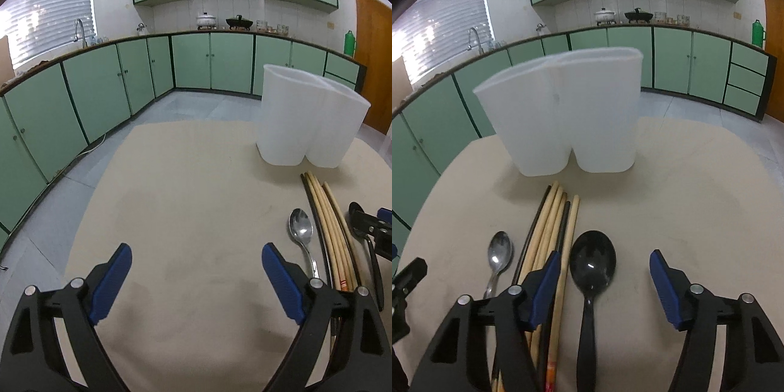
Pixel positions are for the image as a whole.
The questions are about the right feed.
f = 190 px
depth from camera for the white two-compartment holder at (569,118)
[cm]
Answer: 15.4
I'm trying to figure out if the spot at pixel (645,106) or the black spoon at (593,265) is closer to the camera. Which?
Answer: black spoon at (593,265)
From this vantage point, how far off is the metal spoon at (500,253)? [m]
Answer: 0.149
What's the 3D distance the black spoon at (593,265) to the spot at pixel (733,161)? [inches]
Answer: 8.7
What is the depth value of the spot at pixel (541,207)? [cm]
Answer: 18.3
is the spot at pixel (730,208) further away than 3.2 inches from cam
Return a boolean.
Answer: true
